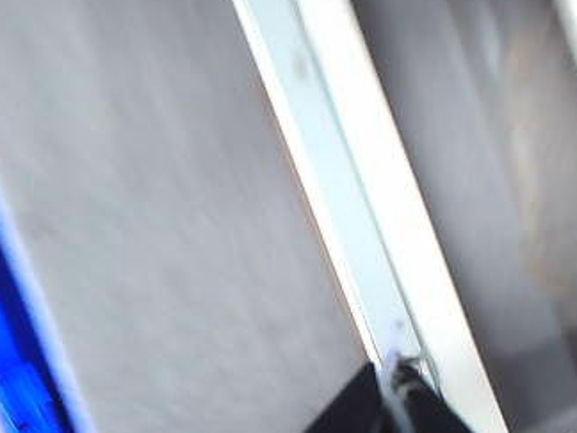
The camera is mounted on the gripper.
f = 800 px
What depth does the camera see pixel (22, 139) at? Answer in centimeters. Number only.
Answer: 33.9
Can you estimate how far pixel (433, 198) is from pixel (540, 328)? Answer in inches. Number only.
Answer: 3.1
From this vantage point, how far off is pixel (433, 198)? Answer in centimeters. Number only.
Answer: 36.0
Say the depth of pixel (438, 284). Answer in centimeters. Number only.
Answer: 35.2
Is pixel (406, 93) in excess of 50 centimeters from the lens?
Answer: No
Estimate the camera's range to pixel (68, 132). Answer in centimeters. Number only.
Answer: 34.1
